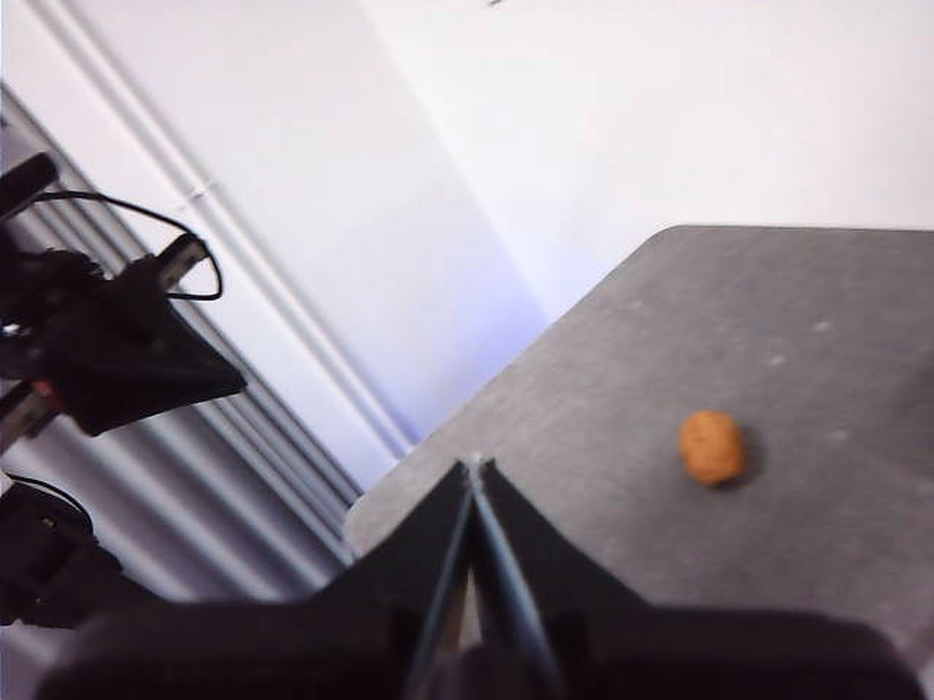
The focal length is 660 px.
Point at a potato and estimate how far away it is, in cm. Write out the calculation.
Pixel: (712, 445)
Opposite edges: (713, 410), (713, 487)
Size in the image = 487 − 410 = 77 px
Physical size ≈ 7.7 cm
Depth = focal length × physical size / size in the image = 660 × 7.7 / 77 = 66.0 cm
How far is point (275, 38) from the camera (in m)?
1.338
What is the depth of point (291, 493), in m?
1.613
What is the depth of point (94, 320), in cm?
35.8
